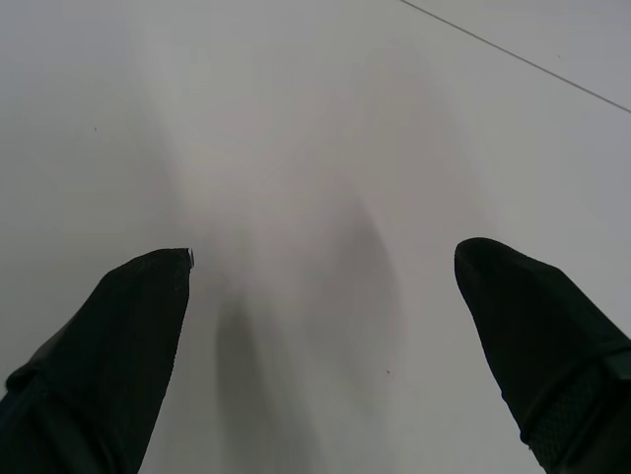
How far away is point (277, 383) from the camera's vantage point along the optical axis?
0.372ft

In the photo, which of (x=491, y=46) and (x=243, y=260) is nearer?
(x=243, y=260)

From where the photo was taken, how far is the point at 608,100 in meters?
0.23

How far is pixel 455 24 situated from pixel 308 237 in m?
0.16

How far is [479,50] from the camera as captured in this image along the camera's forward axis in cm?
22.1

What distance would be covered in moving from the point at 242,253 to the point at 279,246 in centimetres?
1.3

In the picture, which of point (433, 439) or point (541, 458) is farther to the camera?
point (433, 439)

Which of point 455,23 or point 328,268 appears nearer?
point 328,268

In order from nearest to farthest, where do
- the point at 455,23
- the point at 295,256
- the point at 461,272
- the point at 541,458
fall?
the point at 541,458 → the point at 461,272 → the point at 295,256 → the point at 455,23

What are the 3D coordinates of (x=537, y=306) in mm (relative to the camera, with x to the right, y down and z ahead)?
(40, 12, 68)

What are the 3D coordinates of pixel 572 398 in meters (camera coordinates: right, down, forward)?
(0.041, 0.026, 0.061)

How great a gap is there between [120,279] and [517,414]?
7.8cm

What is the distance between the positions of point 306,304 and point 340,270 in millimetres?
18

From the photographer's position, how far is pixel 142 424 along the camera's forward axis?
0.07 metres

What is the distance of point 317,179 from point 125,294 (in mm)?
94

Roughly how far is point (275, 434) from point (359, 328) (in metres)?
0.04

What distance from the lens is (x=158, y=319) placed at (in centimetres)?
7.6

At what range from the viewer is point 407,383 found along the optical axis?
12.1 cm

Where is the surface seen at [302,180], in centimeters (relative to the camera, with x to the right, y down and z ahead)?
(-0.3, -2.1, 14.8)

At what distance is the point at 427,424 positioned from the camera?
0.378 feet

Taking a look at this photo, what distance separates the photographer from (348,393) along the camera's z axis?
116 millimetres

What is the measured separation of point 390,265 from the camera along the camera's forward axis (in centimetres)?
13.8

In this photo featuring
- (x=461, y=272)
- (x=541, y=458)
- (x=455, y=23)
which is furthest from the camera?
(x=455, y=23)
